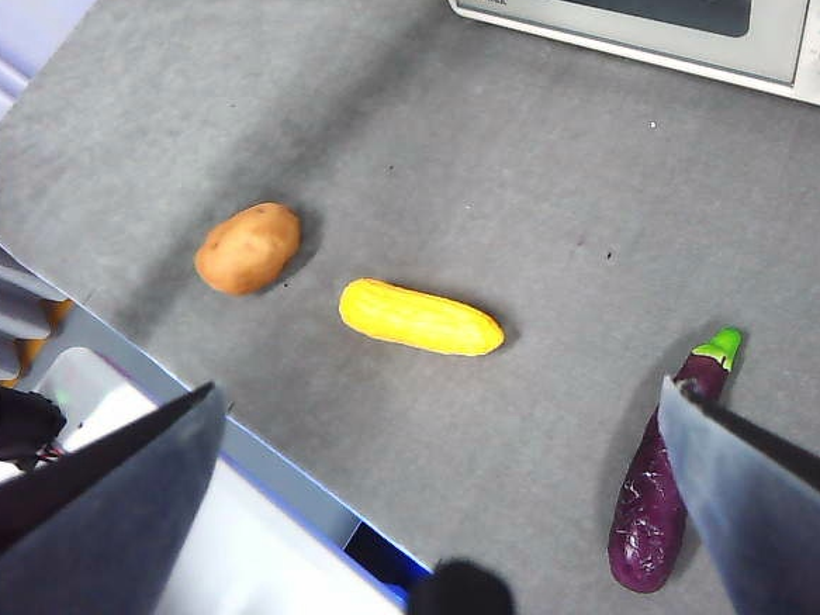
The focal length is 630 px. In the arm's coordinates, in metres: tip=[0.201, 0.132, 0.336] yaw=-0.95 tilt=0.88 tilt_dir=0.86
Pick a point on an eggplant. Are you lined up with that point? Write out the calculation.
Eggplant: at (663, 487)
Spot straight below the gripper: (591, 549)
Offset right in the picture ≈ 0.047 m
Offset up in the picture ≈ 0.030 m
Picture right, in the arm's axes = (cos(yaw), sin(yaw)) = (cos(-0.95), sin(-0.95)) = (0.582, -0.813)
Picture up, in the arm's axes = (-sin(yaw), cos(yaw)) = (0.813, 0.582)
Move = offset right × picture right + offset up × picture up = 0.047 × (0.582, -0.813) + 0.030 × (0.813, 0.582) = (0.052, -0.021) m
New position = tip + move = (0.201, 0.132) + (0.052, -0.021) = (0.253, 0.111) m
Length of the move = √(0.052² + (-0.021)²) = 0.056 m
Lined up (within 0.02 m)? 0.056 ≥ 0.02, so no
